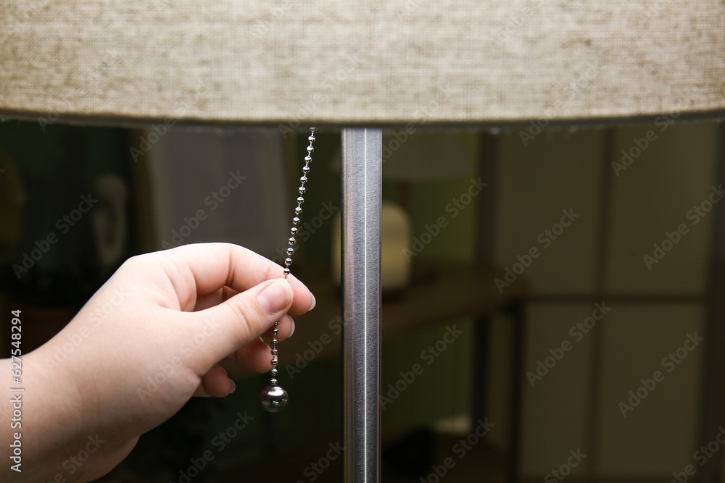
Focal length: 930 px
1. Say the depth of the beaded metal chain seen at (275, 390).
Around 46.9 cm.
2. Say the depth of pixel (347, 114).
Around 31.5 cm.
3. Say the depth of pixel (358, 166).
Around 41.5 cm.
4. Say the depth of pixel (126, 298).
Around 46.1 cm.
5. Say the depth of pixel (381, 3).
Around 31.0 cm.
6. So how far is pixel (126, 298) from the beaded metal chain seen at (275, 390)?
Around 8.7 cm.
